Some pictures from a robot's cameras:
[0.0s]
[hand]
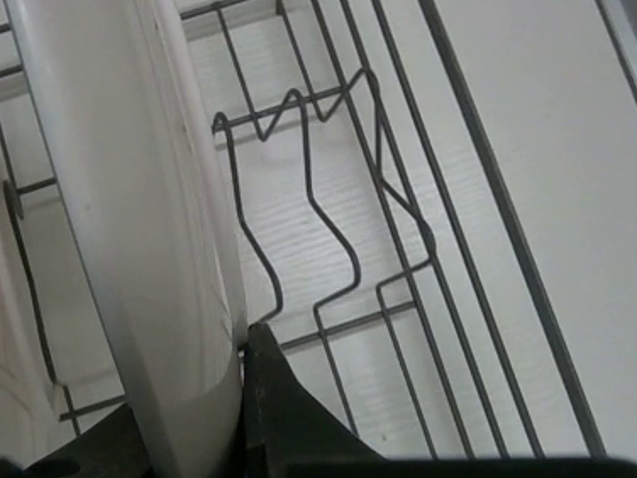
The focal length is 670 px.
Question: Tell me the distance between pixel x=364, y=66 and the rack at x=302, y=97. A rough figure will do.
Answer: ~4 cm

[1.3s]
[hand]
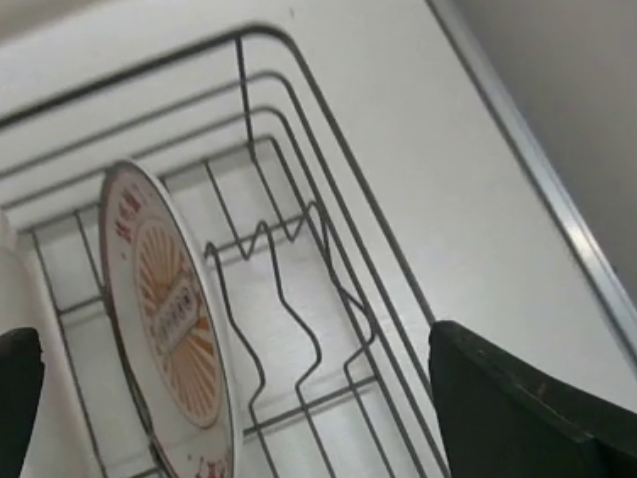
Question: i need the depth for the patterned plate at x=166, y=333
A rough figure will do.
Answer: ~35 cm

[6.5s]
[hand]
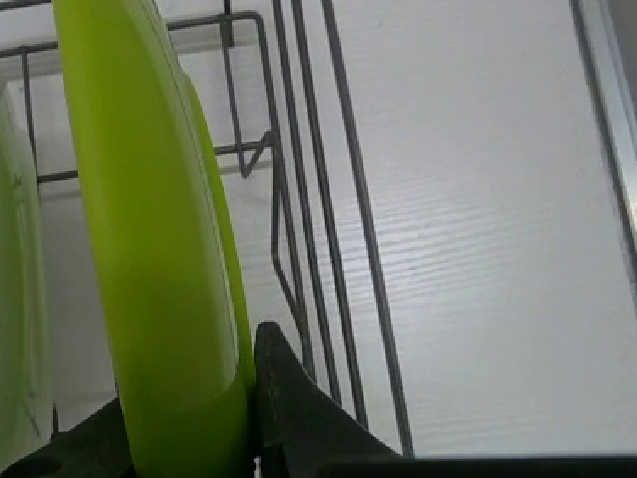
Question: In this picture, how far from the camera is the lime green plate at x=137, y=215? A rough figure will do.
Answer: ~8 cm

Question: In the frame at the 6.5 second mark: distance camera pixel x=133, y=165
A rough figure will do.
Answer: ~8 cm

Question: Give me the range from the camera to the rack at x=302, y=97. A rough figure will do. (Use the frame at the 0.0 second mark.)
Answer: ~34 cm

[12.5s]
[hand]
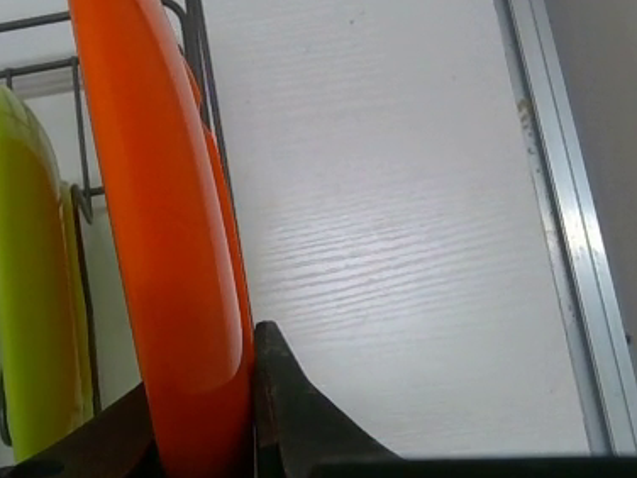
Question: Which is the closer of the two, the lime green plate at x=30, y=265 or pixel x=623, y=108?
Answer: The lime green plate at x=30, y=265

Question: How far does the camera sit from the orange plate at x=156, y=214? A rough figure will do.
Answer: ~8 cm

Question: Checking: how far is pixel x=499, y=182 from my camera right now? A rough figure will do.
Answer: ~30 cm

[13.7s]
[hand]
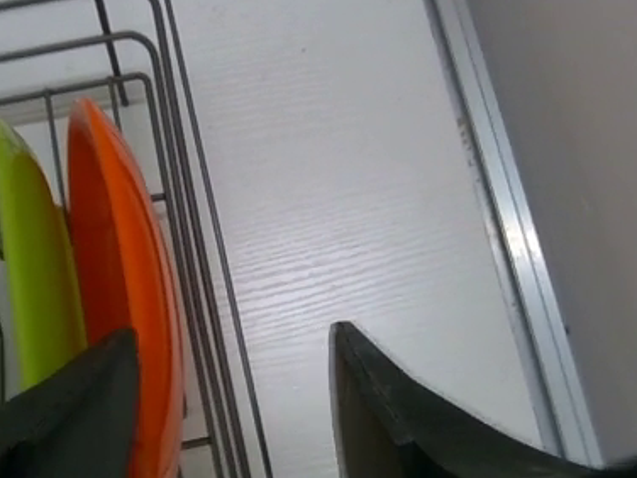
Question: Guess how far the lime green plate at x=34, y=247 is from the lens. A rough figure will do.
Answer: ~17 cm

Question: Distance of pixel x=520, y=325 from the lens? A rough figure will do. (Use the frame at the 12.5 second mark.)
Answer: ~29 cm

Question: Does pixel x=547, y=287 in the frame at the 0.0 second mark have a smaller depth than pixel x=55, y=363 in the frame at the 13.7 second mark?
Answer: Nope

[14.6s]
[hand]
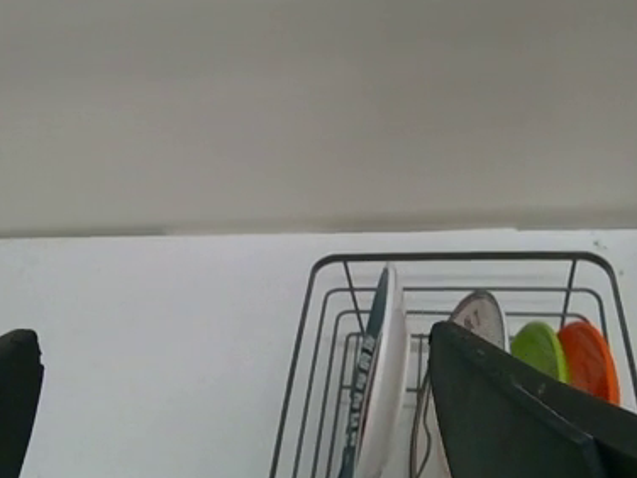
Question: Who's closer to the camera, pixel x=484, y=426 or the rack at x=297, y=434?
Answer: Pixel x=484, y=426

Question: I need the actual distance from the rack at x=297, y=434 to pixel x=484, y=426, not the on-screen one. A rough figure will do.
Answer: ~53 cm

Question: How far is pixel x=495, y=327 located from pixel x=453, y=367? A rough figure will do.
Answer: ~37 cm

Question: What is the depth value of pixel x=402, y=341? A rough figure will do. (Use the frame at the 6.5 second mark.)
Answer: ~30 cm

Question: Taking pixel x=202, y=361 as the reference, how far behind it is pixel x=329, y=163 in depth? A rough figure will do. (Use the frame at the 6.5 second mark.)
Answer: ~22 cm

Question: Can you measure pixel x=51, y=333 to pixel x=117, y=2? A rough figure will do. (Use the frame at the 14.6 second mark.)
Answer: ~38 cm

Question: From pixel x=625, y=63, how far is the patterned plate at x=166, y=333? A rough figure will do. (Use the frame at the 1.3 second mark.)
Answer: ~30 cm

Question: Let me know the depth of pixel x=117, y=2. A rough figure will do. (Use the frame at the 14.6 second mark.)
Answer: ~63 cm

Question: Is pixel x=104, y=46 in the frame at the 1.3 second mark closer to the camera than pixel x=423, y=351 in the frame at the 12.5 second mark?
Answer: Nope

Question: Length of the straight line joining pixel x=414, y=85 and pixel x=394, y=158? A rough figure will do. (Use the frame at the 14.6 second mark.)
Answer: ~9 cm

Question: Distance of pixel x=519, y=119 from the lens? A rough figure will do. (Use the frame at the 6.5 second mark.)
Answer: ~32 cm

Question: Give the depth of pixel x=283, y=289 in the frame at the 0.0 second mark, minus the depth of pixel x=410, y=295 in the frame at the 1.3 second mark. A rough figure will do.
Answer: -10 cm

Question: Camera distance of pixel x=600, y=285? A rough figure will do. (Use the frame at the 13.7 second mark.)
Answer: ~33 cm

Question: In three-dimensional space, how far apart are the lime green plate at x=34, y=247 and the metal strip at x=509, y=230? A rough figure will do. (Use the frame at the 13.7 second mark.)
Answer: ~24 cm

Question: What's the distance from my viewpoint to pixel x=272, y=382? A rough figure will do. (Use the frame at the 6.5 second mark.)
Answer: ~10 cm

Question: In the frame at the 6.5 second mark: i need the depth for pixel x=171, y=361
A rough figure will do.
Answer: ~8 cm

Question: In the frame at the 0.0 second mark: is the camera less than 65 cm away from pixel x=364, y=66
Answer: Yep

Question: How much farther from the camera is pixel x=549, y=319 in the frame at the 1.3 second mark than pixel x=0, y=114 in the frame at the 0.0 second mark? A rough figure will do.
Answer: 9 cm

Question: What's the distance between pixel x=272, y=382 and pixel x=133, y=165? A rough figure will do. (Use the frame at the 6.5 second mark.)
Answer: ~4 cm

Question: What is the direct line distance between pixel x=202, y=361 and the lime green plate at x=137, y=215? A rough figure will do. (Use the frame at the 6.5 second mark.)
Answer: ~2 cm

